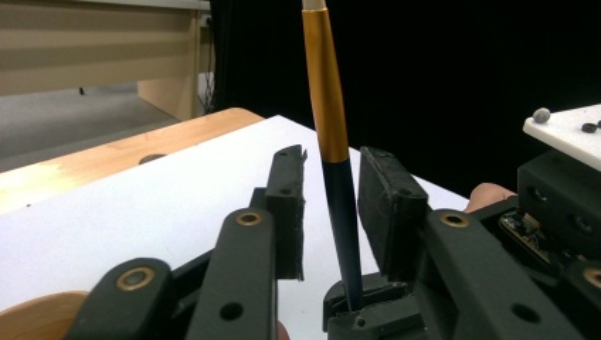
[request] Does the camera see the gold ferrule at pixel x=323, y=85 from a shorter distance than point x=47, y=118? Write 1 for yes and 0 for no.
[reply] 1
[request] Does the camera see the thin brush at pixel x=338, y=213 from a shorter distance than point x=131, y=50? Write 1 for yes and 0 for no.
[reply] 1
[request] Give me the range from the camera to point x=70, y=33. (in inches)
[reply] About 48.1 inches.
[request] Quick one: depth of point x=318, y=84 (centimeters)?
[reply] About 8.2 centimeters.
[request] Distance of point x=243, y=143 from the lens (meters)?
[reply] About 0.468 meters.
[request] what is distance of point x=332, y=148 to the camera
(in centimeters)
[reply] About 8.7 centimeters.
